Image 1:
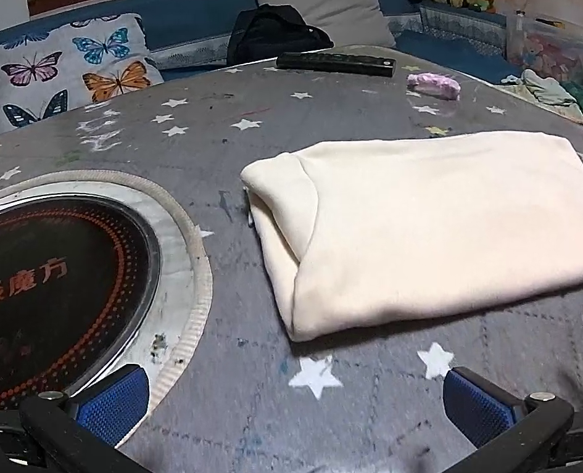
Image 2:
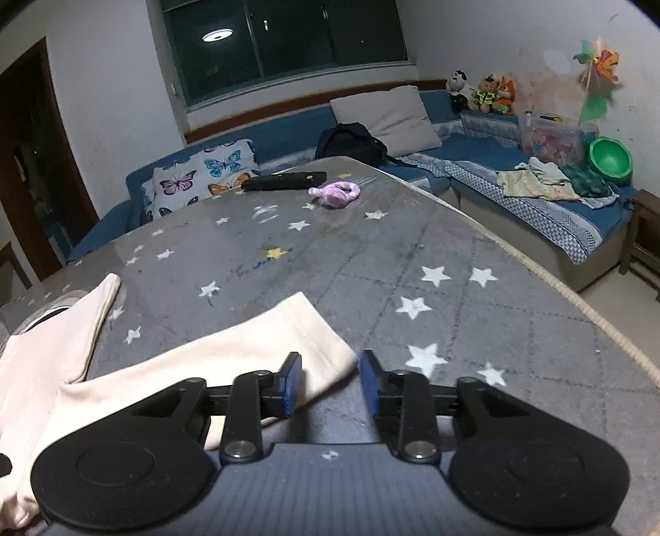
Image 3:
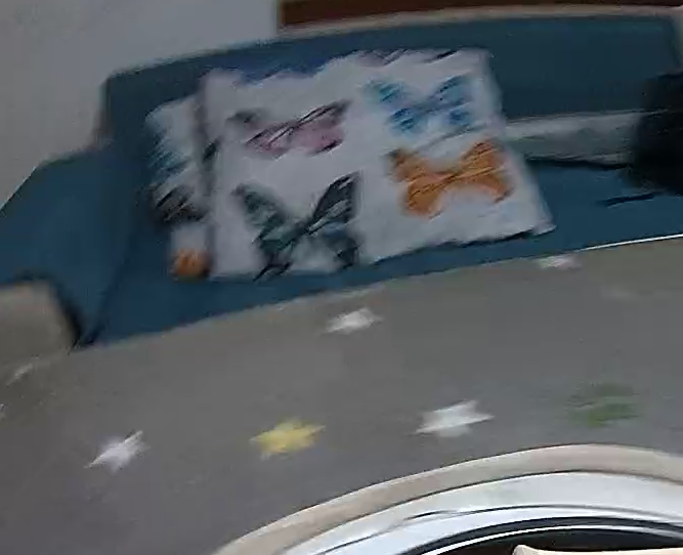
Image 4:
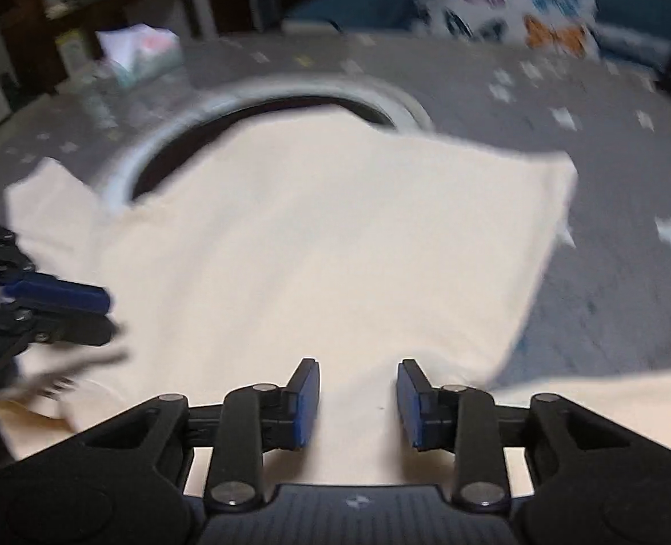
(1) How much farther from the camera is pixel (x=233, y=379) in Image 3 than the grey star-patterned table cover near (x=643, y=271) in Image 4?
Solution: 180 mm
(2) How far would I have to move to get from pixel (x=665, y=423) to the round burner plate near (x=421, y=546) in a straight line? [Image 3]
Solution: about 123 mm
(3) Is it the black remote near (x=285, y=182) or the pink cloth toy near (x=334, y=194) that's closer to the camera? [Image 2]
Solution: the pink cloth toy
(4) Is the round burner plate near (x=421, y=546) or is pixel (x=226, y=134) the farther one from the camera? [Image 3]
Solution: pixel (x=226, y=134)
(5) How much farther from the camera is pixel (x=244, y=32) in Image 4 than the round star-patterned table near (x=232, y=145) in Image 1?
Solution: 2009 mm
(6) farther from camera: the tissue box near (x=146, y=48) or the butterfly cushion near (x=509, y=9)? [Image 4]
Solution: the butterfly cushion
